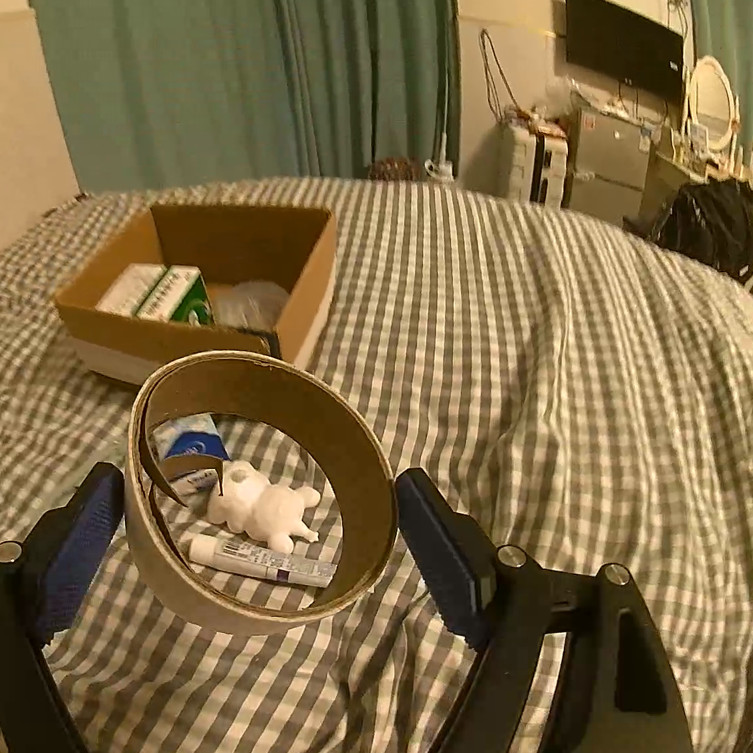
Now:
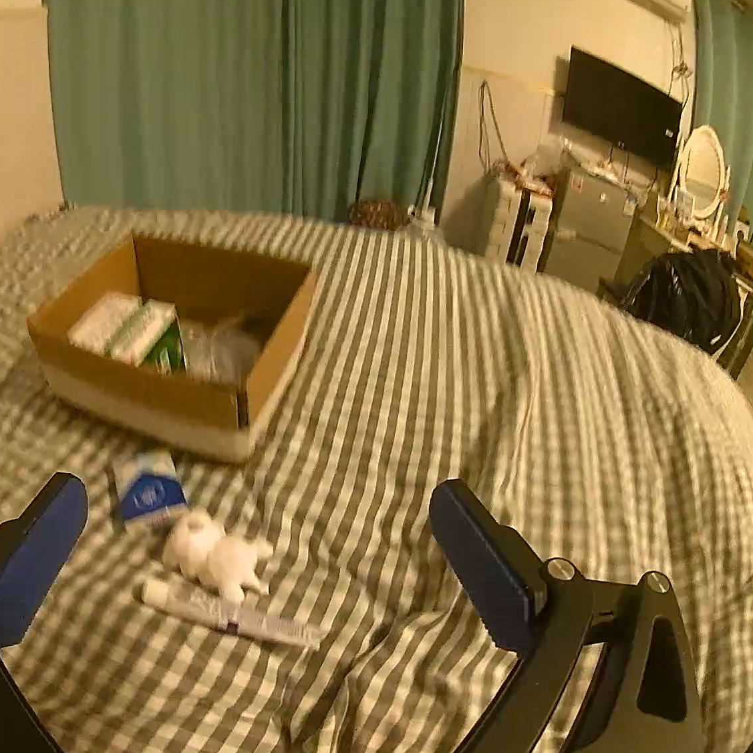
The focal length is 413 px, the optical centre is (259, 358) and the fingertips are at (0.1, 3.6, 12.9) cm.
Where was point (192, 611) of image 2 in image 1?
[241, 564]
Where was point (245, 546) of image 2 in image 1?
[291, 495]
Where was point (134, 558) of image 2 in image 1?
[180, 518]
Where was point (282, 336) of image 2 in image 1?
[308, 281]
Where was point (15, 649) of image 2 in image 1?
[65, 631]
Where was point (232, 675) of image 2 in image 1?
[286, 629]
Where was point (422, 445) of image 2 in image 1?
[461, 381]
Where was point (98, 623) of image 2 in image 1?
[146, 587]
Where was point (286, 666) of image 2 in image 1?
[341, 616]
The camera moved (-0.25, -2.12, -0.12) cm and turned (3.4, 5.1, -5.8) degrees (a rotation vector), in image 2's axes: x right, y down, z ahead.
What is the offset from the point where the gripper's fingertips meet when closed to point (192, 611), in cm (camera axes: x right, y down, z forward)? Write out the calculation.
In image 1: (241, 564)
Lens distortion: too large to triangulate
Depth by eye: about 21.2 cm
Right of the camera: about -4.0 cm
Down from the camera: about 15.2 cm
Offset = (right, down, depth) - fingertips = (-4.0, 15.2, 21.2) - (0.1, 3.6, 12.9) = (-4.1, 11.6, 8.3) cm
Is that point where the fingertips would close? no
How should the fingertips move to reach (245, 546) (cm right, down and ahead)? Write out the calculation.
In image 1: (291, 495)
Lens distortion: too large to triangulate
Depth by eye: about 25.9 cm
Right of the camera: about -1.0 cm
Down from the camera: about 12.7 cm
Offset = (right, down, depth) - fingertips = (-1.0, 12.7, 25.9) - (0.1, 3.6, 12.9) = (-1.1, 9.1, 13.0) cm
Is that point where the fingertips would close? no
